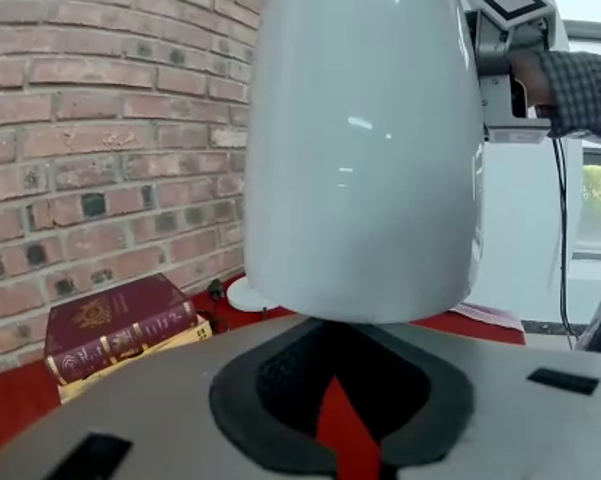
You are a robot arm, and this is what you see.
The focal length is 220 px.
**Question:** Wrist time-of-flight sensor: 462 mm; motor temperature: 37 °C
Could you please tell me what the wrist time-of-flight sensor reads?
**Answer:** 462 mm

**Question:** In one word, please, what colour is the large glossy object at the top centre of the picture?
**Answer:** White

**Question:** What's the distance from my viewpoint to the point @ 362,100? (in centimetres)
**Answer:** Close to 6.3 centimetres.

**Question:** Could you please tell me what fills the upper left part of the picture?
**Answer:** It is a brick wall.

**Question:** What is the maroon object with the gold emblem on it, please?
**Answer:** It is a thick hardcover book.

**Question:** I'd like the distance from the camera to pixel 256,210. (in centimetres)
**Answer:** Around 9.5 centimetres.

